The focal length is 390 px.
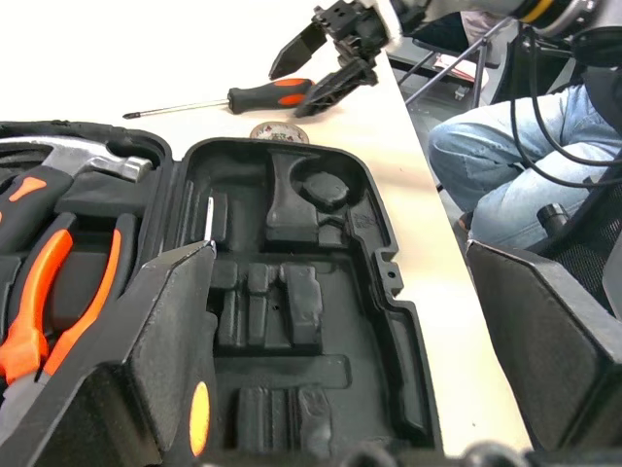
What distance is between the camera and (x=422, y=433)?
0.182m

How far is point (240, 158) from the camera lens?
294 millimetres

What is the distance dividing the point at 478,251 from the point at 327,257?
0.166 m

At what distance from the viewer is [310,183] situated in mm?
290

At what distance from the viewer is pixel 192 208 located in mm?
252

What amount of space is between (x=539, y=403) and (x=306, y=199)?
221 millimetres

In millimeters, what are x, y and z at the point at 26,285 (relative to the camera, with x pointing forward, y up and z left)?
(190, -26, 142)

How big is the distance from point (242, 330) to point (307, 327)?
0.035 meters

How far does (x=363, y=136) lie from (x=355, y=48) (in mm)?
77

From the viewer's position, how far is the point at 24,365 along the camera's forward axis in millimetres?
168

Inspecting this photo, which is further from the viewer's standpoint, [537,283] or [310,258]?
[310,258]

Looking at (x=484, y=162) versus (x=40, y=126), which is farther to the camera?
(x=484, y=162)

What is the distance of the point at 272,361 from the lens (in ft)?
0.677

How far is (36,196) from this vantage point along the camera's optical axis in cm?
22.6

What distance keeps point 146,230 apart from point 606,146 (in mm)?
1027

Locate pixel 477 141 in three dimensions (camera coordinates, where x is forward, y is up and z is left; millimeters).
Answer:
(949, 229, -411)

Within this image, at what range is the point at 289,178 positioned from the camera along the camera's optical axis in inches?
11.04

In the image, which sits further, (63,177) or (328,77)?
(328,77)

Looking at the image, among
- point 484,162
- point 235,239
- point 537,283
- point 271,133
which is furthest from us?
point 484,162

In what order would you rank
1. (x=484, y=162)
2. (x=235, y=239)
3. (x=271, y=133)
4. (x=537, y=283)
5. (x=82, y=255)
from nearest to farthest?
(x=537, y=283) < (x=82, y=255) < (x=235, y=239) < (x=271, y=133) < (x=484, y=162)

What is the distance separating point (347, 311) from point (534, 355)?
0.550 feet

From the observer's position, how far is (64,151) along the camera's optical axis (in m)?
0.256

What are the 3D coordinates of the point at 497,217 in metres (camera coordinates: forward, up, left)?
(0.919, 0.040, -0.445)
